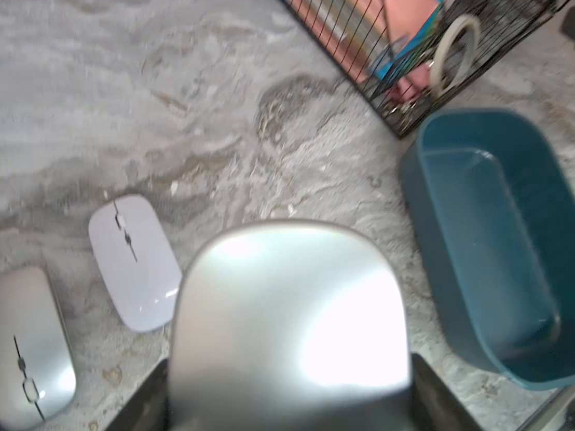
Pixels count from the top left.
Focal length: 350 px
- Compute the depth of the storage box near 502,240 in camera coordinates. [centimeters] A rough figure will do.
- It's 39cm away.
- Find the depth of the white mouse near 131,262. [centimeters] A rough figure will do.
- Approximately 29cm.
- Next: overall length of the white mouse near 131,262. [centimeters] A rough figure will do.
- Best guess, 11cm.
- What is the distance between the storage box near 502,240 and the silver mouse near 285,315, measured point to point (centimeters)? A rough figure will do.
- About 40cm.
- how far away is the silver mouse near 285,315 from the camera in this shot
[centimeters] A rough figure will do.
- Somewhere near 7cm.
